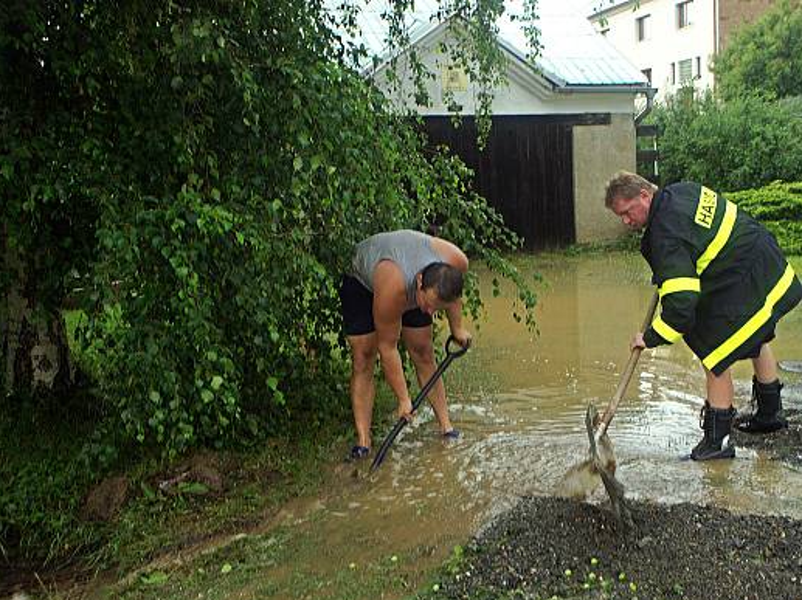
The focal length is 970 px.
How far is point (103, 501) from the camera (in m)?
5.230
